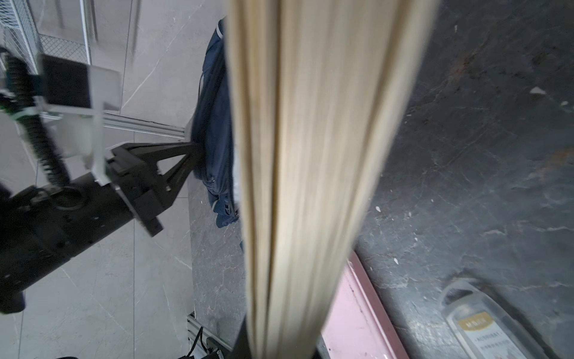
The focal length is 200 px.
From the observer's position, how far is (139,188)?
17.1 centimetres

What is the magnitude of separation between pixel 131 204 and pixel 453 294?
30.0cm

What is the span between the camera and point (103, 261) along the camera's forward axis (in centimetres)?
65.5

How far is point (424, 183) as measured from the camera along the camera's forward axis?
0.209 metres

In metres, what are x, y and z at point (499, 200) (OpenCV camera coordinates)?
(0.189, 0.016, 0.169)

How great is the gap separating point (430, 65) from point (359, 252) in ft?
0.698

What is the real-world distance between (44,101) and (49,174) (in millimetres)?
48

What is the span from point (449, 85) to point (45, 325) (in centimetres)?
100.3

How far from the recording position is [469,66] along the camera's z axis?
0.604 ft

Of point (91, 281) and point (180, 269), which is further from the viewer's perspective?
point (180, 269)

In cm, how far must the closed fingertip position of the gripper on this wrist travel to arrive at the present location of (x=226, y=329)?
56.1

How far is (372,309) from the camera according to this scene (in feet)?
0.728

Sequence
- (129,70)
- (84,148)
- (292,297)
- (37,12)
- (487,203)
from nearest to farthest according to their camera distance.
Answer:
(292,297), (84,148), (487,203), (37,12), (129,70)

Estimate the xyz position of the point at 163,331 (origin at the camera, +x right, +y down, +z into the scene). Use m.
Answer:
(-0.400, 0.509, 0.716)

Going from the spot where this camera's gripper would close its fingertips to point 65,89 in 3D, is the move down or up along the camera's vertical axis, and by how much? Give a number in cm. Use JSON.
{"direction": "up", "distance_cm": 10.9}

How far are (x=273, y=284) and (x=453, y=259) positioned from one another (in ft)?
0.689

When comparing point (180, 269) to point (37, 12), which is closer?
point (37, 12)

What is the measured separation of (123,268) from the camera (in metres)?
0.684

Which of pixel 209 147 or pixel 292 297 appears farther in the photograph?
pixel 209 147

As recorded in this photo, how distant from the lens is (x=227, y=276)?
537 millimetres

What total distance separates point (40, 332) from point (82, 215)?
28.46 inches

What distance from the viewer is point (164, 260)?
0.761 m

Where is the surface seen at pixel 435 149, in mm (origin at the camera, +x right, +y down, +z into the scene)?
(162, -28, 202)

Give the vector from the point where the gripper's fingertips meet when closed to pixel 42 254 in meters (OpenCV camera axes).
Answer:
(-0.171, 0.001, 0.053)

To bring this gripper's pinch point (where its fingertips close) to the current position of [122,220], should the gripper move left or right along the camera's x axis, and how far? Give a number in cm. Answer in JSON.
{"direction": "left", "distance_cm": 13.6}

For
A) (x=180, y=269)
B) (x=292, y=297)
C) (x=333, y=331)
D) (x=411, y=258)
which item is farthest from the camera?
(x=180, y=269)

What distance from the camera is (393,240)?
0.753ft
